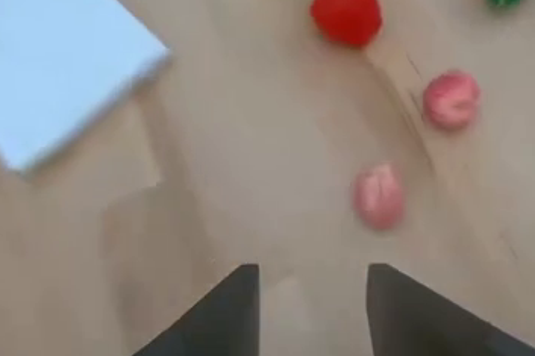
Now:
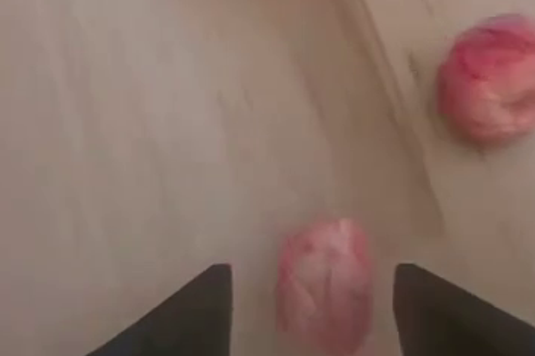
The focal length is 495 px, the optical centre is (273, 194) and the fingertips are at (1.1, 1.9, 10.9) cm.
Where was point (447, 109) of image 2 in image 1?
[428, 112]
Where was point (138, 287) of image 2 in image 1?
[292, 214]
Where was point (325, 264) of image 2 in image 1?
[378, 180]
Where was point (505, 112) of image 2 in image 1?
[454, 110]
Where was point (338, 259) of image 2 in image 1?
[385, 177]
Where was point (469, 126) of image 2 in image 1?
[438, 117]
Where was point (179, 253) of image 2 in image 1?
[307, 192]
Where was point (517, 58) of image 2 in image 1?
[455, 86]
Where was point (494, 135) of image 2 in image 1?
[451, 121]
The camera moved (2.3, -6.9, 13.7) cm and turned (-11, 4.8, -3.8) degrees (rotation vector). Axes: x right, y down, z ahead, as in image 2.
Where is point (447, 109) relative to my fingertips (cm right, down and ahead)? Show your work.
Match in image 1: (428, 112)
Lens distortion: small
Without the rotation = (428, 112) rotated by (11, -4.8, 3.8) degrees = (398, 23)
Parallax in y = 23 - 109 = -86 px
Pixels from centre = 23 - 194 = -171 px
Depth = (focal length · move down - pixels from centre · move ahead) / parallax = (495 · (-6.9) - (-171) · 13.7) / (-86) = (-3415.5 - (-2342.7)) / (-86) = -1072.8 / (-86) = 12.5 cm
Right of the camera = (x - centre x) · depth / focal length = (447 - 273) · 12.5 / 495 = 4.4 cm
Down from the camera = (y - centre y) · depth / focal length = (109 - 194) · 12.5 / 495 = -2.1 cm
From the fingertips = (right, down, depth) - fingertips = (4.4, -2.1, 12.5) - (1.1, 1.9, 10.9) = (3.3, -4.0, 1.6) cm
Would closing now pinch that exact spot? no
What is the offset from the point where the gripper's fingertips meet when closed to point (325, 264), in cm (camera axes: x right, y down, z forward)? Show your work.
Match in image 1: (378, 180)
Lens distortion: small
Without the rotation = (378, 180) rotated by (11, -4.8, 3.8) degrees = (341, 90)
Parallax in y = 90 - 264 = -174 px
Pixels from centre = 90 - 194 = -104 px
Depth = (focal length · move down - pixels from centre · move ahead) / parallax = (495 · (-6.9) - (-104) · 13.7) / (-174) = (-3415.5 - (-1424.8)) / (-174) = -1990.7 / (-174) = 11.4 cm
Right of the camera = (x - centre x) · depth / focal length = (325 - 273) · 11.4 / 495 = 1.2 cm
Down from the camera = (y - centre y) · depth / focal length = (264 - 194) · 11.4 / 495 = 1.6 cm
From the fingertips = (right, down, depth) - fingertips = (1.2, 1.6, 11.4) - (1.1, 1.9, 10.9) = (0.1, -0.3, 0.5) cm
Would closing now pinch that exact spot? maybe
